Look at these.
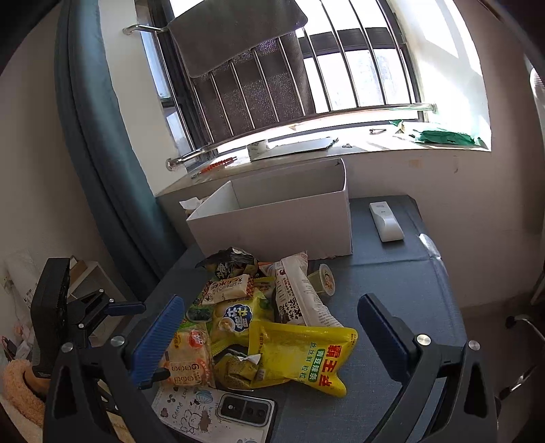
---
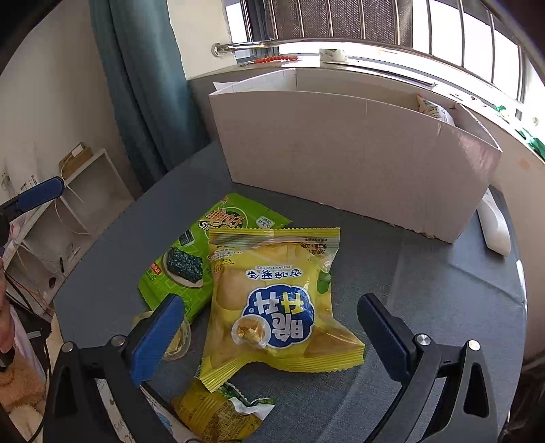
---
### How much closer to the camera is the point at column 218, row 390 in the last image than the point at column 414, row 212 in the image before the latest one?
28.3 centimeters.

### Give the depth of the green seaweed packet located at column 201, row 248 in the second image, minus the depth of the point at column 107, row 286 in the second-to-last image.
-61.2 centimeters.

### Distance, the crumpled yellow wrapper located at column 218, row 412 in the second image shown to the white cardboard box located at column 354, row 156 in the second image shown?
21.0 centimeters.

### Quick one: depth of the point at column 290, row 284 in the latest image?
11.6 centimeters.

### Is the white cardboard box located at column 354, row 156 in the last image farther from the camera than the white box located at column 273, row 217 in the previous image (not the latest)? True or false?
False.

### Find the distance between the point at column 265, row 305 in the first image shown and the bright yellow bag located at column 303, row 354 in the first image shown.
9.2 centimeters.

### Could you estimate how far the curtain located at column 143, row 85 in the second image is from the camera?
39.7 centimeters.

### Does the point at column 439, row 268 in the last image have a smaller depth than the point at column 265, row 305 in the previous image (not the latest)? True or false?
True.

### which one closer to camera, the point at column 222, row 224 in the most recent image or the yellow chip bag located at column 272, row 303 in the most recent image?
The yellow chip bag located at column 272, row 303 in the most recent image.

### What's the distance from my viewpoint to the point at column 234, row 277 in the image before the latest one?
30.4 centimeters.

